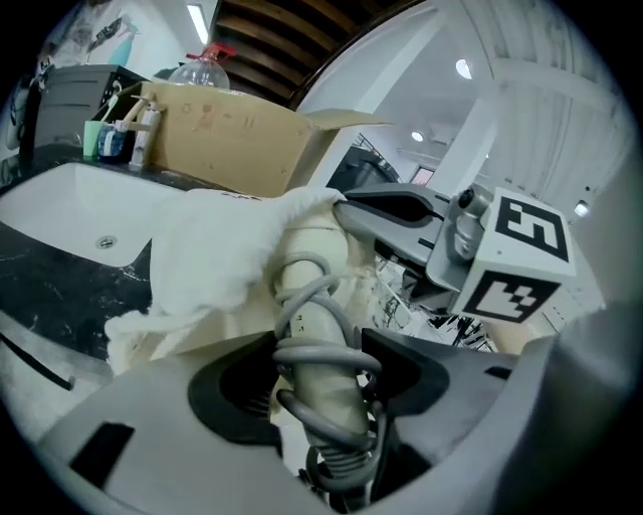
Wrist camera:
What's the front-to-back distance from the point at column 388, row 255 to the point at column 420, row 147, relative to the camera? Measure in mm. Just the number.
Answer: 4519
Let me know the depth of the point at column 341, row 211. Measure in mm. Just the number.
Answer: 139
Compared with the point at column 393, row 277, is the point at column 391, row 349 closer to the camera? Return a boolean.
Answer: True
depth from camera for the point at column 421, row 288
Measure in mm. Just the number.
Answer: 117
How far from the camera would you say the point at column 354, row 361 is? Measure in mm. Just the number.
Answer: 65
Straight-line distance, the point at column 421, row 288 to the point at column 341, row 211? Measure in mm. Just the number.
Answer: 101
